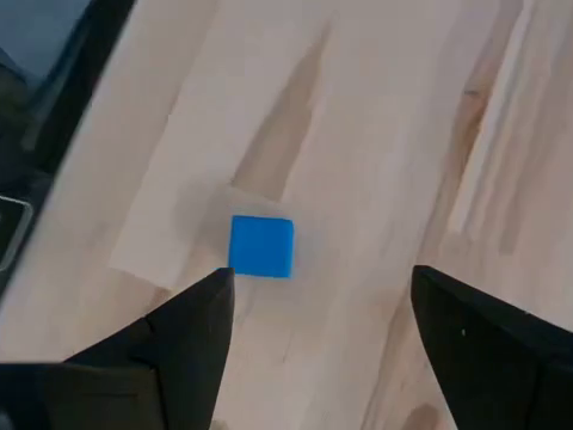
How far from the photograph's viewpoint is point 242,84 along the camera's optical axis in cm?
23.8

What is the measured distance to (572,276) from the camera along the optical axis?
21.4 cm

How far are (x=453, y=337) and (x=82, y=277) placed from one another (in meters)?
0.214

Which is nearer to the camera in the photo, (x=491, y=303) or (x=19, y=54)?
(x=491, y=303)

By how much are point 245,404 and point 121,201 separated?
0.138 meters

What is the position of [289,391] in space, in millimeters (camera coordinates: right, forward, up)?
(2, 215, -98)

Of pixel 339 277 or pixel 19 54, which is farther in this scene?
pixel 19 54

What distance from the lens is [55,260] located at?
230 mm

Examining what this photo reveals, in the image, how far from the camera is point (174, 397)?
67mm

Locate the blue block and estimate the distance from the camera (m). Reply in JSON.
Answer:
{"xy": [260, 246], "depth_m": 0.199}

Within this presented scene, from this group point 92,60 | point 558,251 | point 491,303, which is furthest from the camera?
point 92,60

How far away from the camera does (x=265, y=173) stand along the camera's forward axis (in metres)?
0.230

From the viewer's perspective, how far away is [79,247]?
0.230 meters

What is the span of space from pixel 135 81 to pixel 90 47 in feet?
0.128

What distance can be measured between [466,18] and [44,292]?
11.95 inches

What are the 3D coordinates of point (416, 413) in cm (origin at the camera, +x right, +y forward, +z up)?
(7.1, 21.0, -10.9)

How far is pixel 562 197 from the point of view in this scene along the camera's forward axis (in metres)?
0.219

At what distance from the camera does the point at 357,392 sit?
0.213 m
